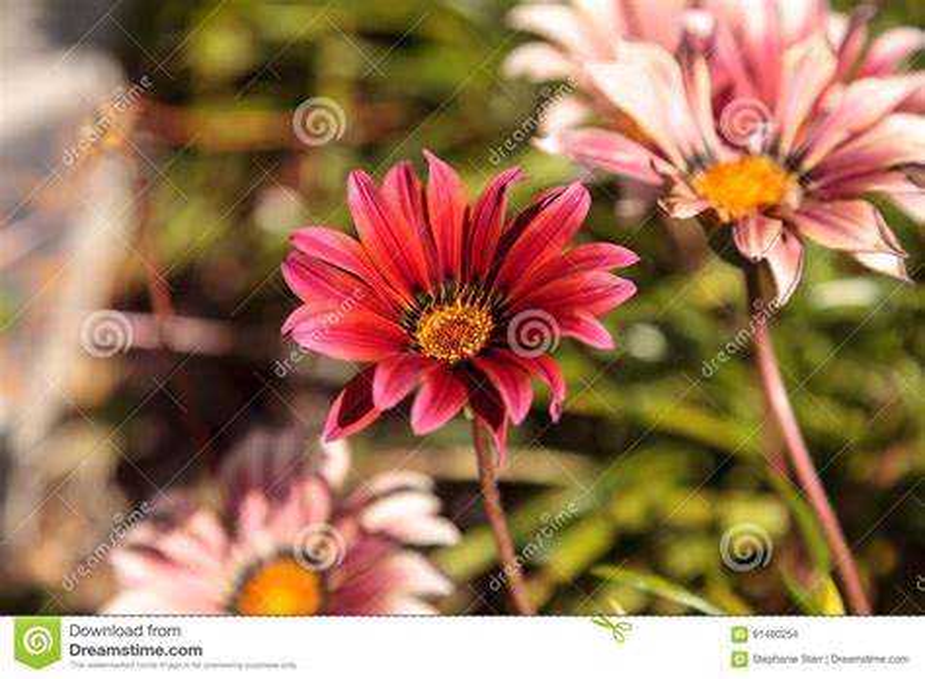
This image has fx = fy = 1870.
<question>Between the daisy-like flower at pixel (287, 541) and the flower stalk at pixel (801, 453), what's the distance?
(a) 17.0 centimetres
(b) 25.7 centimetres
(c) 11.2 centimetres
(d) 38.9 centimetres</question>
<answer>c</answer>
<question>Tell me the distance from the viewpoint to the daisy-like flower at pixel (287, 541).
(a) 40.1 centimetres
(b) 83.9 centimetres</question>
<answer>a</answer>
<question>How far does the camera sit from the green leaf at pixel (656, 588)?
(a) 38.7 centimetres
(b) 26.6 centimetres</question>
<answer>a</answer>
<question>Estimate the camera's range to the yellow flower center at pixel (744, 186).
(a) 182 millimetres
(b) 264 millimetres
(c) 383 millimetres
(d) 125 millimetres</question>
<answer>c</answer>
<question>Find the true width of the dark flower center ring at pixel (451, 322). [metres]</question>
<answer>0.018 metres</answer>
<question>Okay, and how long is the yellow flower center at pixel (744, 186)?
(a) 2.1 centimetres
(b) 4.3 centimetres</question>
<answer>a</answer>
